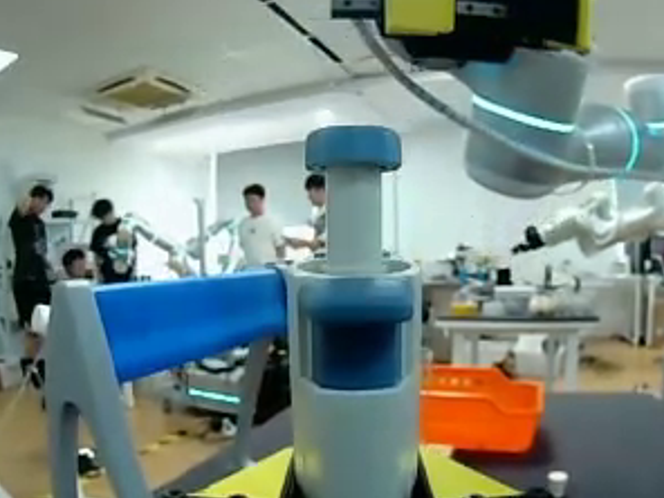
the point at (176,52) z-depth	11 feet
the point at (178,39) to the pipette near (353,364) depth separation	10 feet
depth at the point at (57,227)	15 feet
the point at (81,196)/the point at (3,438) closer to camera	The point at (3,438)
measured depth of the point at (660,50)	10 feet
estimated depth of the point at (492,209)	17 feet
